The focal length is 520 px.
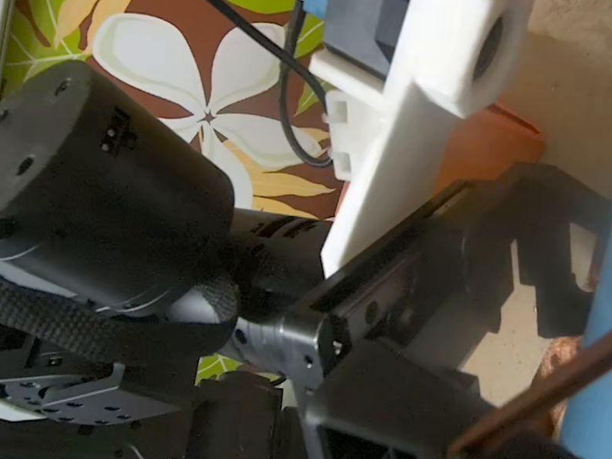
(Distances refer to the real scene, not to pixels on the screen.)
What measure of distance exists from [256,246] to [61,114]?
71 millimetres

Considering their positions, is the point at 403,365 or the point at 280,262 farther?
the point at 280,262

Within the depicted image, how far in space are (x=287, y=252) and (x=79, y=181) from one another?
66 mm

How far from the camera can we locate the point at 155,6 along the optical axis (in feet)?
2.062

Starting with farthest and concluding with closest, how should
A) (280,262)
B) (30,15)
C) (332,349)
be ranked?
(30,15)
(280,262)
(332,349)

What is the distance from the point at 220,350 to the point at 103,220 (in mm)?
70

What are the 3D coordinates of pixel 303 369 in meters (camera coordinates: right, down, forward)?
(0.001, 0.033, 0.142)

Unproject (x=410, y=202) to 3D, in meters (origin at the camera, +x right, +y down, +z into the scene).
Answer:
(0.033, -0.008, 0.159)

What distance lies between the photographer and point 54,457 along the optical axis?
413 millimetres

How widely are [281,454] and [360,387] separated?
39.2 cm

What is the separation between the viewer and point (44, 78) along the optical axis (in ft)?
0.617

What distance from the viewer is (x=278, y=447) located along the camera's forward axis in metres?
0.473

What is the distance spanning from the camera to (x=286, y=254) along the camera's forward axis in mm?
193

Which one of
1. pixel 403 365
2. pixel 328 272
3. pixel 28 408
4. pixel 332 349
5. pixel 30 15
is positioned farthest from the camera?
pixel 30 15

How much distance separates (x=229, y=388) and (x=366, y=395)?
0.376m

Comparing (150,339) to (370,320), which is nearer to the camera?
(370,320)

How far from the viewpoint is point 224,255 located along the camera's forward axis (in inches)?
7.89

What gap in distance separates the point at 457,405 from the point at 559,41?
26.6cm

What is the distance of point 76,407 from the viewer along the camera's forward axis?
24.9 cm

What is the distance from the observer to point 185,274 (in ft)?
0.609

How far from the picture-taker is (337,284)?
0.475ft

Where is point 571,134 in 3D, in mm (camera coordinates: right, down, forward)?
(149, -49, 266)

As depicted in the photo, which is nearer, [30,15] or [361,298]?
[361,298]
